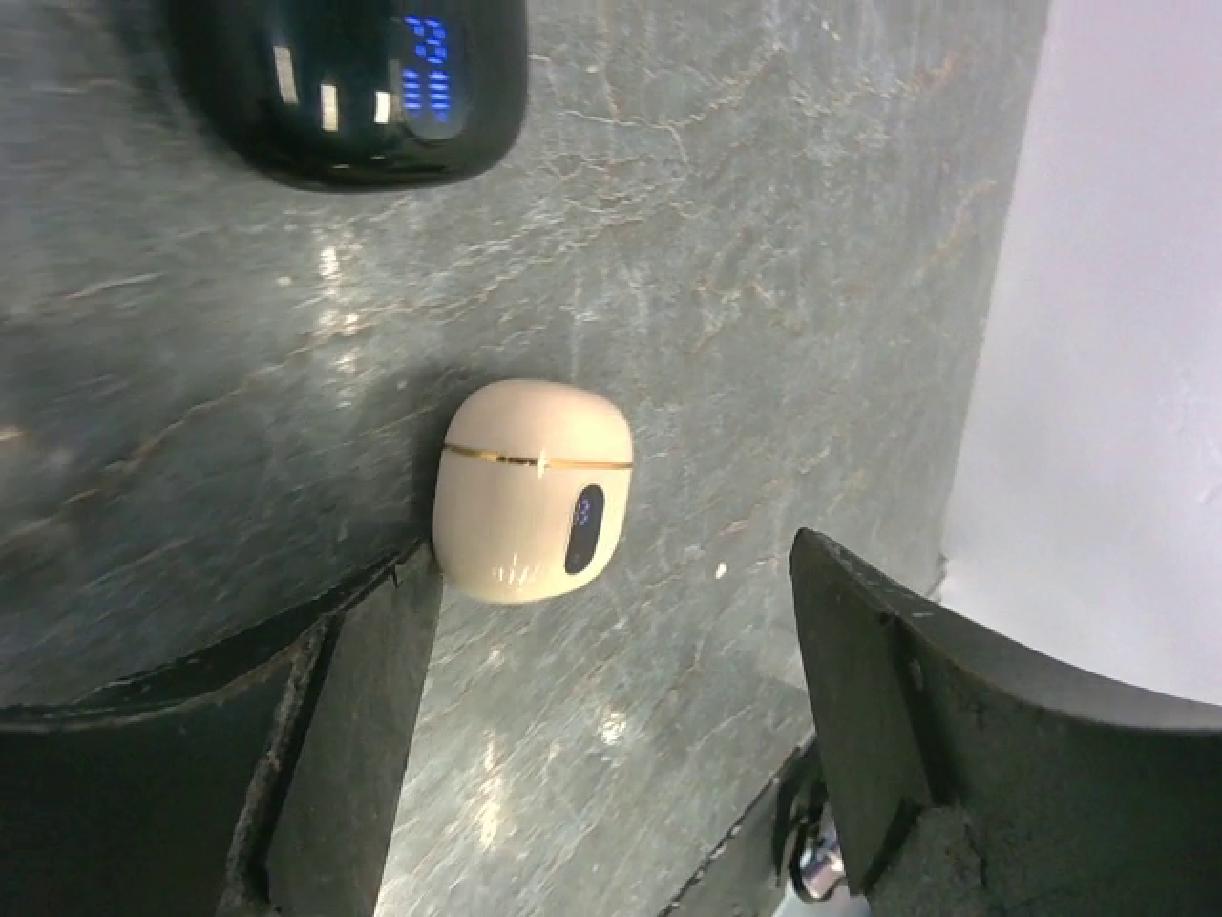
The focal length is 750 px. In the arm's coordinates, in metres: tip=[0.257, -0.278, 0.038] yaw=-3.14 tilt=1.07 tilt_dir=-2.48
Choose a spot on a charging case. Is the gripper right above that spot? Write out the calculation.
Charging case: at (537, 453)
Spot straight below the gripper: (593, 549)
Error right in the image ≈ -0.013 m
Error up in the image ≈ 0.023 m
Image right, in the arm's axes = (cos(yaw), sin(yaw)) = (cos(-3.14), sin(-3.14)) = (-1.000, -0.002)
Image up, in the arm's axes = (-sin(yaw), cos(yaw)) = (0.002, -1.000)
Move = error right × image right + error up × image up = -0.013 × (-1.000, -0.002) + 0.023 × (0.002, -1.000) = (0.013, -0.023) m
Goal = tip + move = (0.257, -0.278) + (0.013, -0.023) = (0.270, -0.301) m
Length of the move = √(0.013² + (-0.023)²) = 0.026 m
Lined up (within 0.02 m)? 0.026 ≥ 0.02, so no
